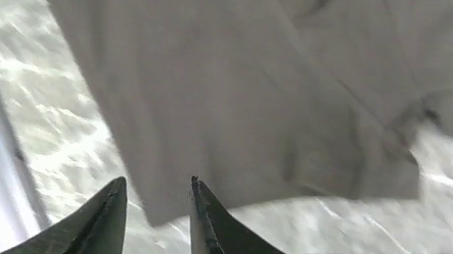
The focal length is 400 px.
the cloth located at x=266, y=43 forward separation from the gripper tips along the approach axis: 0.105 m
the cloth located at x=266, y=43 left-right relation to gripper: right
